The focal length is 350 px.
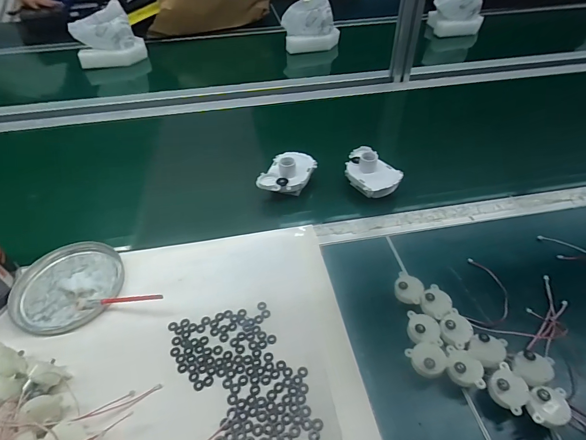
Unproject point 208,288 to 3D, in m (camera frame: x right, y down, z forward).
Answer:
(-0.106, 0.086, 0.438)

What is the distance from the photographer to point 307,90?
2.694 ft

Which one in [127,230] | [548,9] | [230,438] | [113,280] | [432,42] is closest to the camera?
[230,438]

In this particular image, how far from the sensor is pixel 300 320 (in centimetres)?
40.9

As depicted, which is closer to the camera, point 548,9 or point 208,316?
point 208,316

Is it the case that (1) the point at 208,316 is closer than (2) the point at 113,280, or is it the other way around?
(1) the point at 208,316

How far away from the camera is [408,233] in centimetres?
48.4

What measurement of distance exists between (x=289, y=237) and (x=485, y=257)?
0.261m

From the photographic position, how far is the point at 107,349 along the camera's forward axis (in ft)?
1.280

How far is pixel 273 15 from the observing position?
1.282 metres

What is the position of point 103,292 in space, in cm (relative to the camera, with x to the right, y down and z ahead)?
(-24.2, 9.2, 44.5)

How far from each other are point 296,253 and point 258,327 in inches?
4.61

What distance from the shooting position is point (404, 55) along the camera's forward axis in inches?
31.21

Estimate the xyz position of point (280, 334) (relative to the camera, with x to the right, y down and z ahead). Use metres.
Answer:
(-0.015, 0.130, 0.395)

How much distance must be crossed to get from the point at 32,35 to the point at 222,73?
695 millimetres

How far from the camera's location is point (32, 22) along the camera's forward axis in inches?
46.65

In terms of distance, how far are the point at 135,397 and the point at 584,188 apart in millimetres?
659

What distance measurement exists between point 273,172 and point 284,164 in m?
0.023

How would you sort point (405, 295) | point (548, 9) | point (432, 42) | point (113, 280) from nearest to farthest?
point (405, 295) → point (113, 280) → point (432, 42) → point (548, 9)

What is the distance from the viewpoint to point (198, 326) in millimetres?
406

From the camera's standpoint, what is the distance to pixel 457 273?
44.9cm

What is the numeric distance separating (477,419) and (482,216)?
0.288 meters
